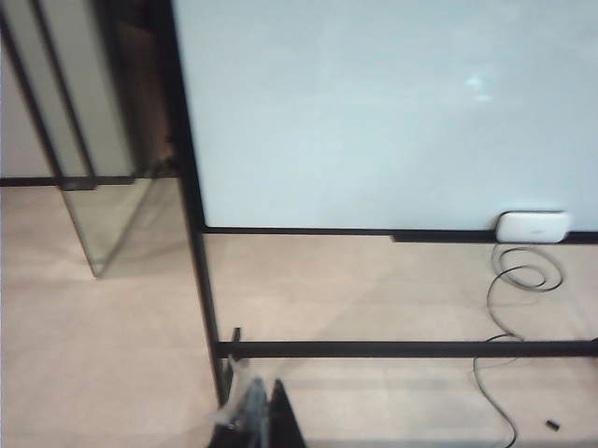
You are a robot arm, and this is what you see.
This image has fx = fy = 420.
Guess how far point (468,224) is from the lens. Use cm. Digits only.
85
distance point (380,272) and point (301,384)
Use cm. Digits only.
63
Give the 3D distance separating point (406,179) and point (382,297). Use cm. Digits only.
95
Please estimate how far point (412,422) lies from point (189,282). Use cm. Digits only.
100
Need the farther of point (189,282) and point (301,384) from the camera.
point (189,282)
